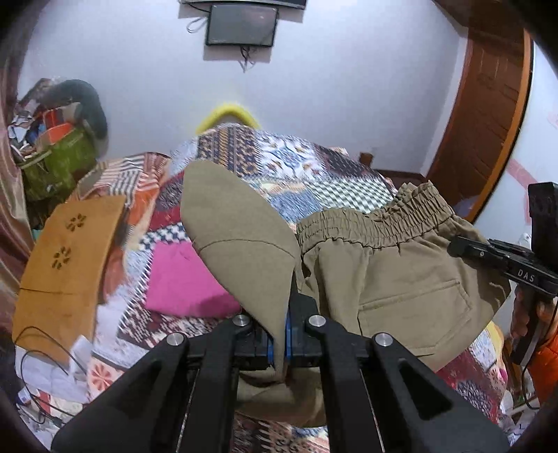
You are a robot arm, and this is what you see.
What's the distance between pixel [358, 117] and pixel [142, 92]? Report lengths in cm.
159.2 cm.

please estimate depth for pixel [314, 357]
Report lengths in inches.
2.6 in.

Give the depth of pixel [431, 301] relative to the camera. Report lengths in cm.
13.5 cm.

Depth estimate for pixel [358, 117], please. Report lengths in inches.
58.7 in.

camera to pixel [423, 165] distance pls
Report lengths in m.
2.019 m.

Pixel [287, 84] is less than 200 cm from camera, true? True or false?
True.

